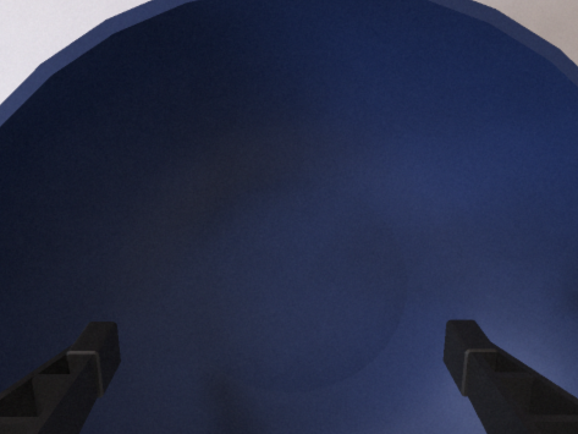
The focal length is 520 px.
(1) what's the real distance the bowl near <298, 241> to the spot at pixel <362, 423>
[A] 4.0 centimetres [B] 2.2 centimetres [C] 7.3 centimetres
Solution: [C]
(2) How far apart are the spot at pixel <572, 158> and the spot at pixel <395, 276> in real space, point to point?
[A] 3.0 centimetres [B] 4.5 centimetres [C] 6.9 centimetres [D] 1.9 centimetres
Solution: [C]
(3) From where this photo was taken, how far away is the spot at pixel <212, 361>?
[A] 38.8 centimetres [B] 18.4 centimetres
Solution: [B]
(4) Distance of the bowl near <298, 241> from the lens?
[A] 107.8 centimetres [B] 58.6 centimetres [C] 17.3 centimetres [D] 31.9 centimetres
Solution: [C]
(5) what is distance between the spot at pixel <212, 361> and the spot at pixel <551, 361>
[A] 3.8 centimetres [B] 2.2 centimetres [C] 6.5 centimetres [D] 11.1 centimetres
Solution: [D]
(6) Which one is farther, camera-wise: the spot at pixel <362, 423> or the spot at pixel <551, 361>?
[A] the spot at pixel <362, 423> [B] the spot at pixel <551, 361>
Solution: [A]
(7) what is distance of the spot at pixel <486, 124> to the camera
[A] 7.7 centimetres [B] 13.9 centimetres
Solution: [B]
